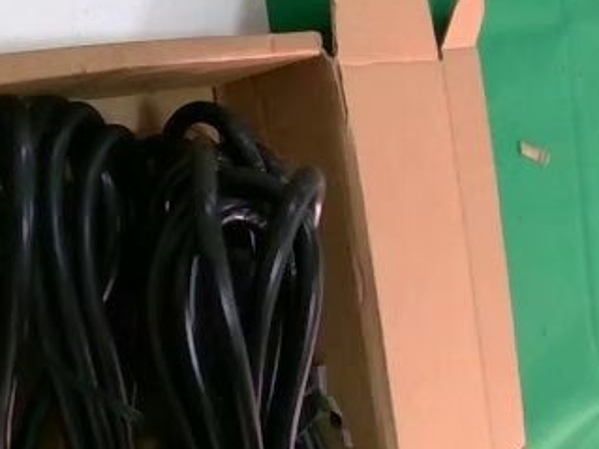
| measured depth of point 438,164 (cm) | 38 |
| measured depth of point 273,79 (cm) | 25 |
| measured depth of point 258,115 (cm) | 26 |
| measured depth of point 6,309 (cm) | 17 |
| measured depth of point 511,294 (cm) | 46 |
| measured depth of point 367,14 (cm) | 29 |
